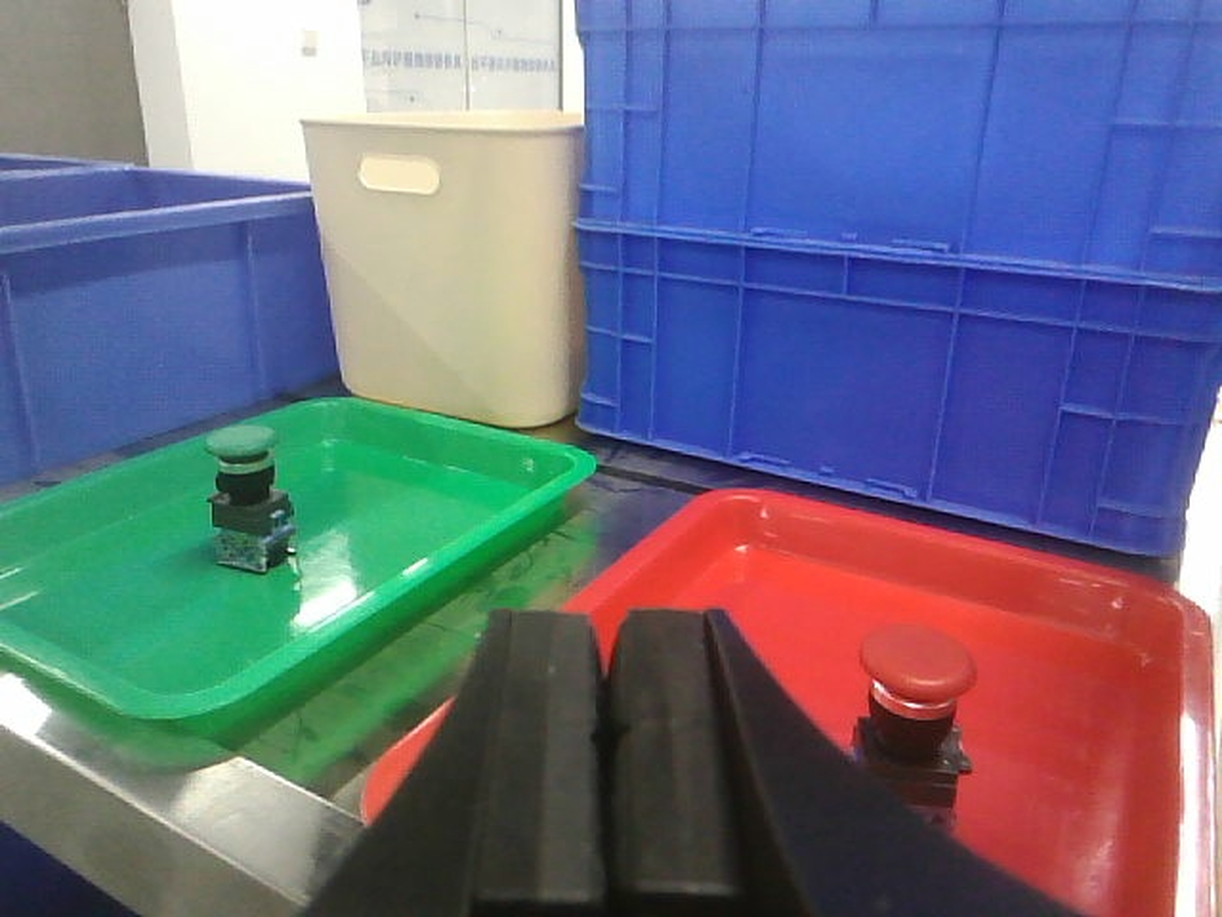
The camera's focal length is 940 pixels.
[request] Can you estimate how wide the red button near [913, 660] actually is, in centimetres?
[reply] 3.6 centimetres
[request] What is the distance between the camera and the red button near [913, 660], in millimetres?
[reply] 320 millimetres
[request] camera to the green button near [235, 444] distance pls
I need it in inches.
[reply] 19.9 inches
